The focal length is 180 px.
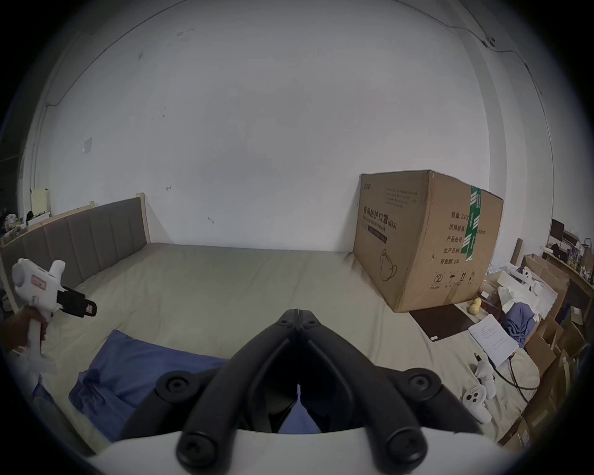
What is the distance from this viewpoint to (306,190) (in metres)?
1.02

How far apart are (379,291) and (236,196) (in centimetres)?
93.6

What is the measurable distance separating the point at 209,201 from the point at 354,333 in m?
1.06

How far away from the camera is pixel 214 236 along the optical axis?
1.09 meters

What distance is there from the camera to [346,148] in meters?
0.94

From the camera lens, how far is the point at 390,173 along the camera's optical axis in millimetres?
635

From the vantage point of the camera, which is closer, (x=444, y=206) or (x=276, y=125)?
(x=444, y=206)

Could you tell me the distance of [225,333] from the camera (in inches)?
16.91

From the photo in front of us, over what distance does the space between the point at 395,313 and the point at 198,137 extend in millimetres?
1390

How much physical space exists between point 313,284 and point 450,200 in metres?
0.61

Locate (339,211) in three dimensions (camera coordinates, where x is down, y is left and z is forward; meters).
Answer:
(-0.162, -0.266, 1.058)

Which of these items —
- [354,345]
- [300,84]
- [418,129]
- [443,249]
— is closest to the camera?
[354,345]

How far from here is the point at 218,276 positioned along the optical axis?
727mm

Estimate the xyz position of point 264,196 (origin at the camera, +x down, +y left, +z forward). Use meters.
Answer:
(-0.246, 0.192, 1.024)

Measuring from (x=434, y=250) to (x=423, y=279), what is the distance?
0.348 ft

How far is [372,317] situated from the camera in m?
0.52

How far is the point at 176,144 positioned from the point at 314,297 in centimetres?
124.4

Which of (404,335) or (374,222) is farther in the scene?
(374,222)

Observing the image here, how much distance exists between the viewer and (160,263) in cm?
76.6

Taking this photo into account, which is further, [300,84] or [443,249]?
[300,84]

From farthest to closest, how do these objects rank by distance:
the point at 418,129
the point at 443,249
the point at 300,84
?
the point at 418,129 → the point at 300,84 → the point at 443,249

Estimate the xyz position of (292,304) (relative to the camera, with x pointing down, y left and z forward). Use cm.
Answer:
(23.2, 1.6, 58.8)

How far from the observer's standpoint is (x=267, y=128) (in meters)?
0.90
